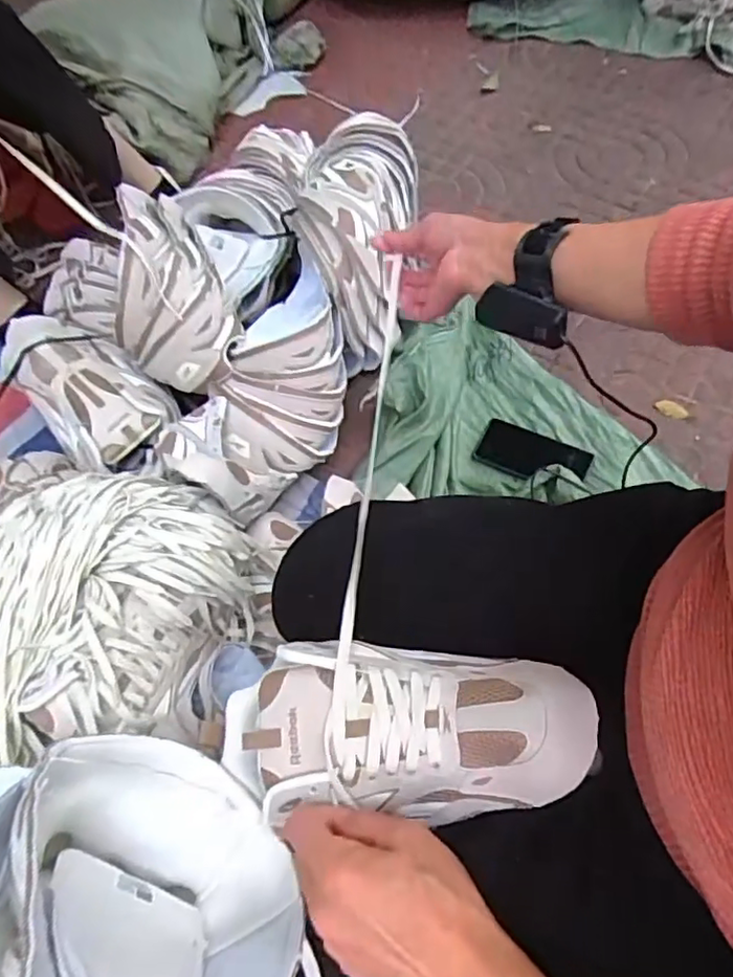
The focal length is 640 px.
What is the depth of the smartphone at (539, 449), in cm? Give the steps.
Edge pixels: (480, 438), (585, 476)
Physical span across the view ~ 16.4 cm
Apparent span = sqrt((585 - 480)**2 + (476 - 438)**2) = 112 px
Distance = focal length * physical span / apparent span = 640 * 16.4 / 112 = 93.7 cm
